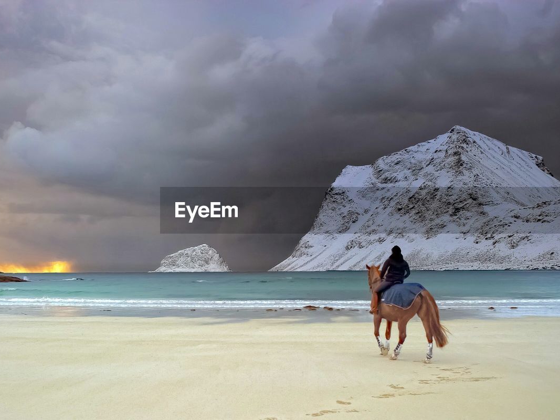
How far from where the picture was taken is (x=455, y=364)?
9.44 meters

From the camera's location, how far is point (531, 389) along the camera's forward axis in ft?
24.6

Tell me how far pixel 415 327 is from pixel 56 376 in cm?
1213

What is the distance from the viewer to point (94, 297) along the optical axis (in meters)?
39.8

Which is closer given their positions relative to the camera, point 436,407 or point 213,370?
point 436,407

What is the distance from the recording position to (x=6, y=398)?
268 inches

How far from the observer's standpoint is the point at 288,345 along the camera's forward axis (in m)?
12.0

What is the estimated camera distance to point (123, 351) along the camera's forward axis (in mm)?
10966

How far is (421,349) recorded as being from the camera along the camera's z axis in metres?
11.6

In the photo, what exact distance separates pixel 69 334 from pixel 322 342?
26.5ft

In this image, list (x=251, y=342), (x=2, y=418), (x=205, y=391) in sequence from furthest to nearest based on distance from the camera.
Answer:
(x=251, y=342) → (x=205, y=391) → (x=2, y=418)

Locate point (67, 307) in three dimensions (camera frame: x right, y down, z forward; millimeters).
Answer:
(-12874, 5940, 26716)

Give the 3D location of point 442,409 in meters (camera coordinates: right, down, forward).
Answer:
(2.23, 2.75, 6.31)

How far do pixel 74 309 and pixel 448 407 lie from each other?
24.2m

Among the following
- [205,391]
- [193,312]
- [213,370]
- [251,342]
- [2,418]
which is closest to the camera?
[2,418]

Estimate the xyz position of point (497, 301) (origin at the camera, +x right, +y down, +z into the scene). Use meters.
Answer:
(14.52, 6.14, 30.73)

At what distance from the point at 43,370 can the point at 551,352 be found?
11.5 metres

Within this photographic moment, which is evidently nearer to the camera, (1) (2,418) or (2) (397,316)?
(1) (2,418)

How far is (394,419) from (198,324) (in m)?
12.7

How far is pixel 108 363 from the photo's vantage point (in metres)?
9.50

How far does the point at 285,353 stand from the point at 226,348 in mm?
1702

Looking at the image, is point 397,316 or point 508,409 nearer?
point 508,409

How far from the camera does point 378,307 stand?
10.2 metres
